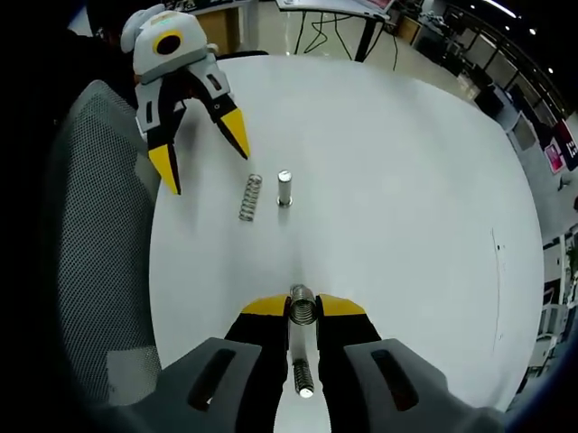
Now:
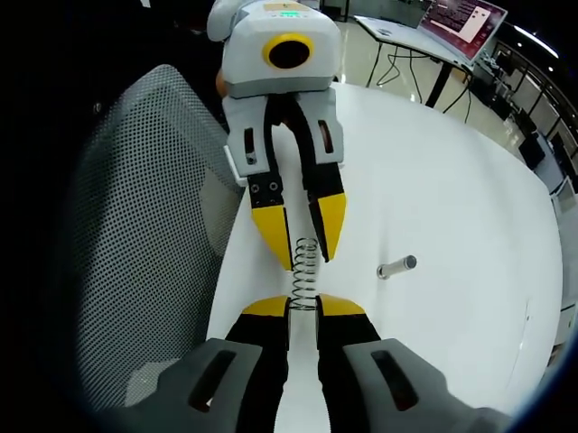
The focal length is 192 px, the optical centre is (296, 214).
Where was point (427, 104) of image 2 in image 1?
[356, 59]
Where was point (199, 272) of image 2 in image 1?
[138, 236]
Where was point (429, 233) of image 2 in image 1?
[336, 161]
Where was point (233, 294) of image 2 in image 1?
[160, 245]
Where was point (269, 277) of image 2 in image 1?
[184, 223]
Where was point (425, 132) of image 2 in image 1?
[338, 79]
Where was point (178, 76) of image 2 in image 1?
[105, 86]
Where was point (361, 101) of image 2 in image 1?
[274, 66]
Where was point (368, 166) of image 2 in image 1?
[269, 116]
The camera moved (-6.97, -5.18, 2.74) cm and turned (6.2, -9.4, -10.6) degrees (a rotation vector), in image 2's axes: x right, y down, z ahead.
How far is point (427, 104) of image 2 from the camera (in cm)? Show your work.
In image 1: (356, 59)
Lens distortion: too large to triangulate
Estimated depth ≈ 51.4 cm
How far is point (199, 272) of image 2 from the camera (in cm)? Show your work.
In image 1: (138, 236)
Lens distortion: too large to triangulate
Estimated depth ≈ 19.3 cm
